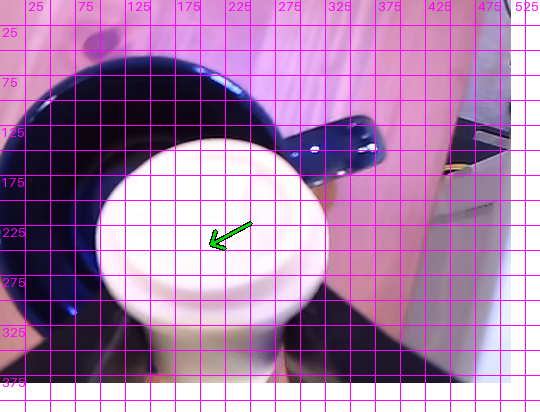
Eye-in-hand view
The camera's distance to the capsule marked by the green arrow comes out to 9.6 cm.
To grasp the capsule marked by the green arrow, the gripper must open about 3.3 cm.
